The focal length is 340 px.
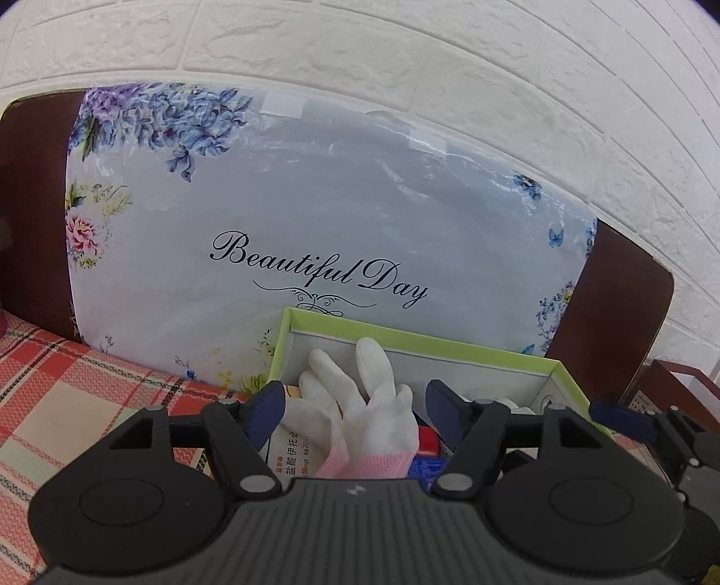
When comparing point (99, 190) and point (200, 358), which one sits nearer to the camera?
point (99, 190)

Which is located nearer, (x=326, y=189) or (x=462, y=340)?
(x=326, y=189)

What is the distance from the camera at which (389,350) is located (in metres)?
0.278

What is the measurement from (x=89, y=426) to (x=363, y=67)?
1.156ft

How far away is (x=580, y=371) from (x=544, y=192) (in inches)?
8.64

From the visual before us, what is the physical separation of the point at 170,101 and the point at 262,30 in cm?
9.0

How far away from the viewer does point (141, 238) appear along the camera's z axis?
0.747 ft

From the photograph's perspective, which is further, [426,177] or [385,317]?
[385,317]

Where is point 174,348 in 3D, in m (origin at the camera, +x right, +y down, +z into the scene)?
(-0.167, 0.041, 0.276)

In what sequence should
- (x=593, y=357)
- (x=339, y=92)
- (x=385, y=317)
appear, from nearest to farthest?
(x=339, y=92), (x=385, y=317), (x=593, y=357)

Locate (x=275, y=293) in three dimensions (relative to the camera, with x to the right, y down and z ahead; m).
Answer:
(-0.063, -0.009, 0.259)

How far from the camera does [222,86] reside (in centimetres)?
20.0

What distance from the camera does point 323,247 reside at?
0.246 metres

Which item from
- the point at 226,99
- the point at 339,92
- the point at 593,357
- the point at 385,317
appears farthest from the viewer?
the point at 593,357

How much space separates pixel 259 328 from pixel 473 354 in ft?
0.615

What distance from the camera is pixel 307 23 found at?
0.623 feet

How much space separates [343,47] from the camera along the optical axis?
0.202 metres

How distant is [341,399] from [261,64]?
0.269 m

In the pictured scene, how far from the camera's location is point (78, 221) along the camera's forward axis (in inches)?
8.34

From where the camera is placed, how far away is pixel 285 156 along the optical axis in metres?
0.215

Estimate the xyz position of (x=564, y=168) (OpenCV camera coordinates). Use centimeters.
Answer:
(19.7, -12.7, 25.0)

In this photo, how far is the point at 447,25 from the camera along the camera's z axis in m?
0.194

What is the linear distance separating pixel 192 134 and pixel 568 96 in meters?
0.325
